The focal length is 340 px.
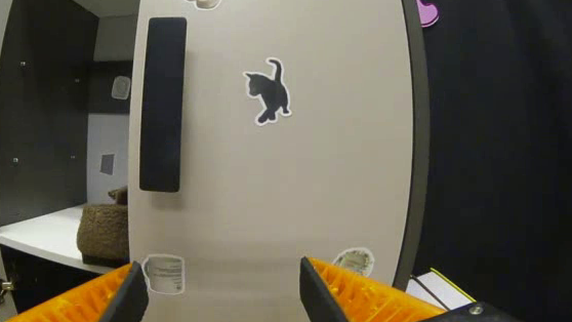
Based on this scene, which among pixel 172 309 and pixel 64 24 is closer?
pixel 172 309

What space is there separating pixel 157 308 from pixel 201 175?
0.19 metres

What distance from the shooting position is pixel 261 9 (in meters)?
0.29

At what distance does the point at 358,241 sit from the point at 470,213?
0.58 meters

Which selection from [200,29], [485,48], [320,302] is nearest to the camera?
[320,302]

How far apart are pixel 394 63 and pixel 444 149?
0.51 m

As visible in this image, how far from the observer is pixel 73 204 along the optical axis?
571 millimetres

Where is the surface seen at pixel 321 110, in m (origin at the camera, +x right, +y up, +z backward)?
(0.034, 0.053, -0.307)

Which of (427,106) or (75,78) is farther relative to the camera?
(75,78)

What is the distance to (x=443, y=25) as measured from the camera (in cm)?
70.4

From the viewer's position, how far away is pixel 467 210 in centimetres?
74.2

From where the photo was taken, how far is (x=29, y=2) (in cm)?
33.9

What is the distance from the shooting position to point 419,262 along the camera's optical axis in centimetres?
76.2

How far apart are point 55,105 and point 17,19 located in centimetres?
20.0

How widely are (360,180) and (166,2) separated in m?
0.29

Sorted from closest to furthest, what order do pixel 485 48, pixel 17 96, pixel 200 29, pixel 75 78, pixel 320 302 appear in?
pixel 320 302
pixel 200 29
pixel 17 96
pixel 75 78
pixel 485 48

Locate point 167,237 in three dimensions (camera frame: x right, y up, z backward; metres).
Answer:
(-0.115, -0.092, -0.310)

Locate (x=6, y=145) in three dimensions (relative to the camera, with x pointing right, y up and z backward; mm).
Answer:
(-421, 8, -368)

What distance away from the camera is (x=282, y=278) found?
0.32m

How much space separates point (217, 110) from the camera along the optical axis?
29.9 cm

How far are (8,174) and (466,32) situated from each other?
104.8 centimetres

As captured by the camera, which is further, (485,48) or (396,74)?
(485,48)

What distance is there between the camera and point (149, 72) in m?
0.25
